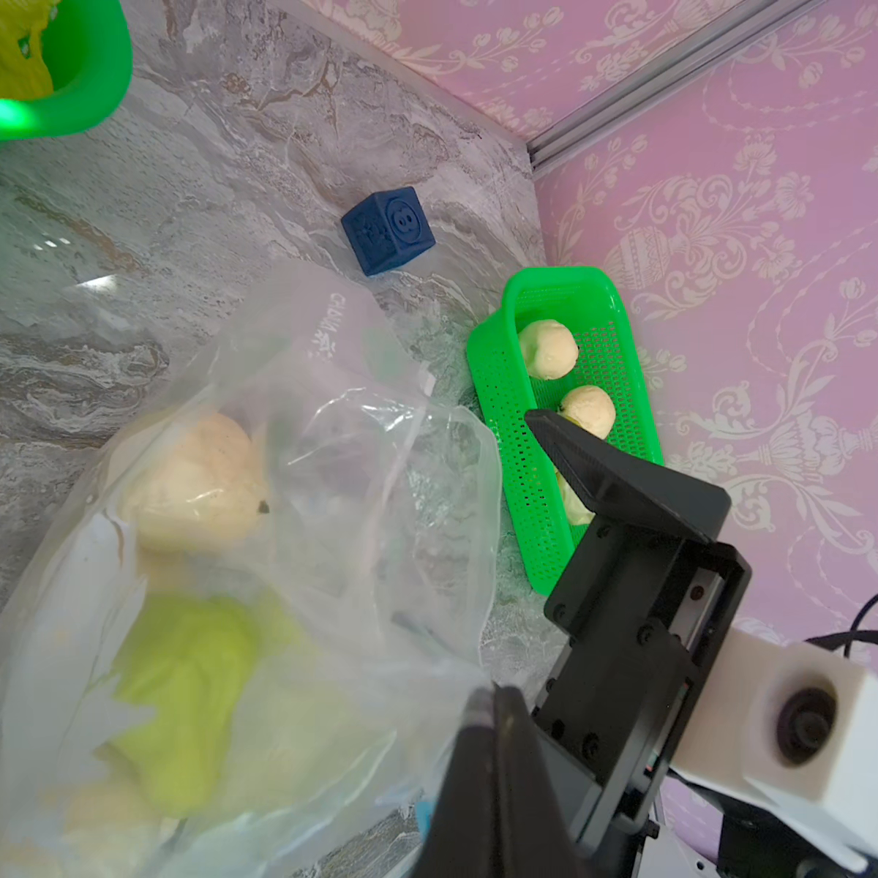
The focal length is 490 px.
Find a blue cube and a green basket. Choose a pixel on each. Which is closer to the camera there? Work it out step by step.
Blue cube: at (387, 227), depth ≈ 43.4 cm
Green basket: at (568, 306), depth ≈ 66.0 cm
Compare the depths: 43.4 < 66.0
Closer to the camera: blue cube
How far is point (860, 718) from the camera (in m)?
0.112
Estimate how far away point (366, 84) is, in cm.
50.8
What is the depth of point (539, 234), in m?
0.722
